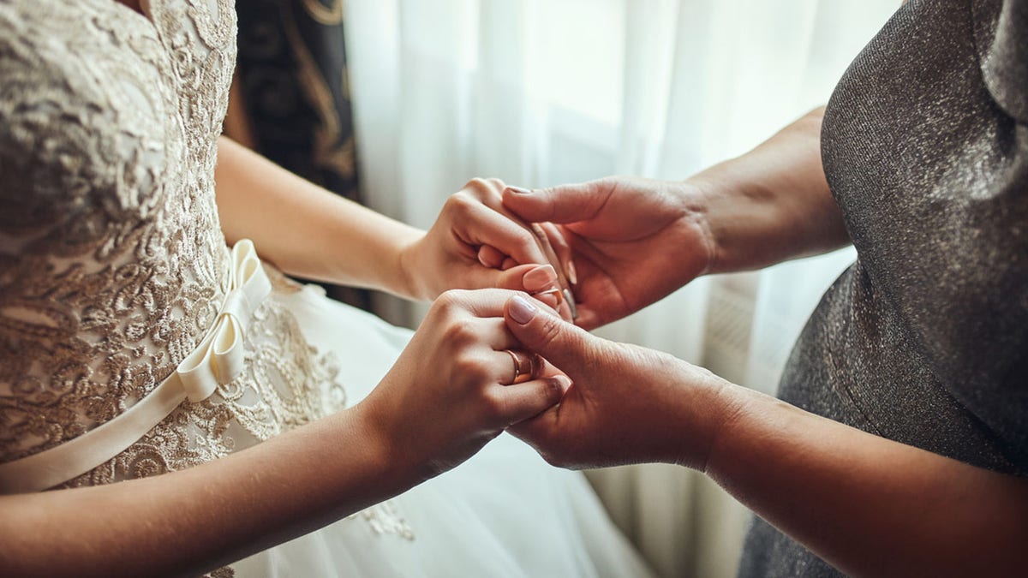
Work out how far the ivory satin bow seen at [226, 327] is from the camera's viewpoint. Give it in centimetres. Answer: 65.6 cm or so.
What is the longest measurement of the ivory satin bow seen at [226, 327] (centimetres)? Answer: I'd say 10.0 cm.
